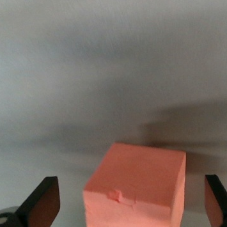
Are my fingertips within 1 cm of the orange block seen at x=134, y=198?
No.
